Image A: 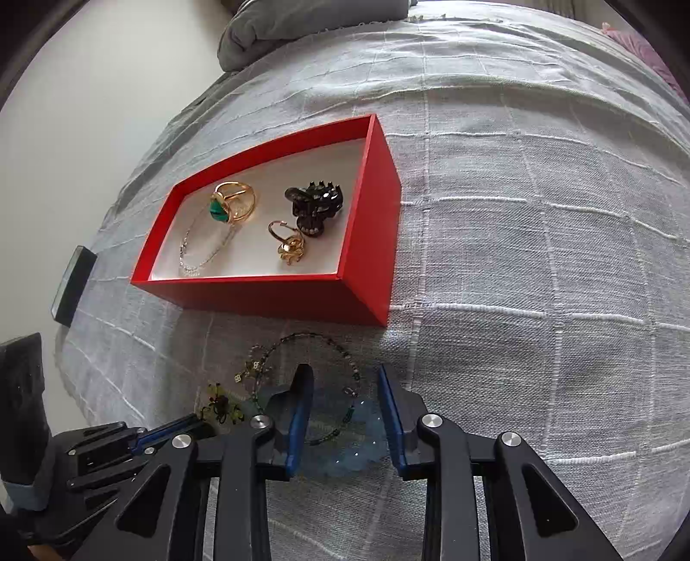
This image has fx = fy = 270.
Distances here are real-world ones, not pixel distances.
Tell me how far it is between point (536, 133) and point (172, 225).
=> As the crow flies, point (536, 133) to point (172, 225) is 0.30 m.
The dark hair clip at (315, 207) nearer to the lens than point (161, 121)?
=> Yes.
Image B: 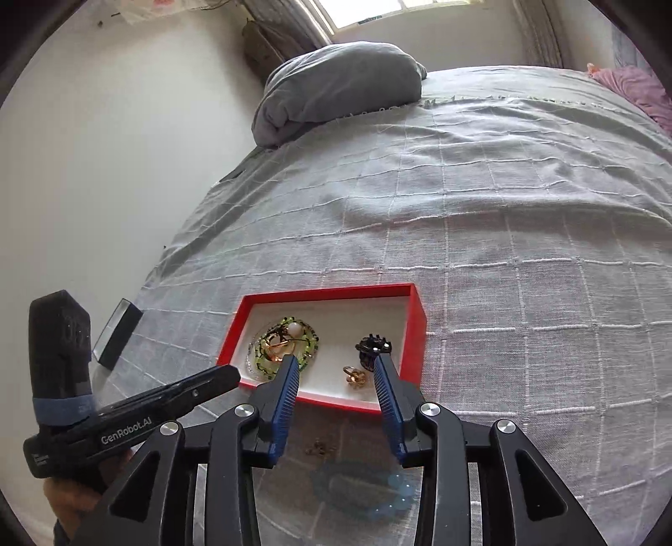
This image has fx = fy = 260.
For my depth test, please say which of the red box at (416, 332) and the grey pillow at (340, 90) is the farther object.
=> Of the red box at (416, 332) and the grey pillow at (340, 90), the more remote from the camera is the grey pillow.
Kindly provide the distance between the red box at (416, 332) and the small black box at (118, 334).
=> The straight-line distance between the red box at (416, 332) and the small black box at (118, 334) is 0.66 m.
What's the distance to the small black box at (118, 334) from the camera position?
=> In camera coordinates, the small black box at (118, 334) has a depth of 0.46 m.
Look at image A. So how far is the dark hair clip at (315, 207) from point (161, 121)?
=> The vector from the dark hair clip at (315, 207) to point (161, 121) has a length of 1.45 m.
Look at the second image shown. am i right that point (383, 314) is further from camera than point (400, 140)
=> No.
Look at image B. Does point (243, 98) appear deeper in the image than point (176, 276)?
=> Yes.
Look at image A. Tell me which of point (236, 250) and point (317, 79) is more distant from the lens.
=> From the camera's viewpoint, the farther of point (236, 250) and point (317, 79) is point (317, 79).
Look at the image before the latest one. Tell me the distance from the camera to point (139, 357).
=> Point (139, 357) lies at roughly 0.21 m from the camera.
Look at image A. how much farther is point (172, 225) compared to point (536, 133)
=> The distance from the camera to point (172, 225) exceeds that to point (536, 133) by 0.05 m.
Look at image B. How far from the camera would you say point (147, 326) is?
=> Point (147, 326) sits 0.47 m from the camera.
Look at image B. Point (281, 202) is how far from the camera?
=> The distance between the lens and point (281, 202) is 0.49 m.
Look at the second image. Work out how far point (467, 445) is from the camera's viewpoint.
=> Point (467, 445) appears at a camera distance of 0.06 m.
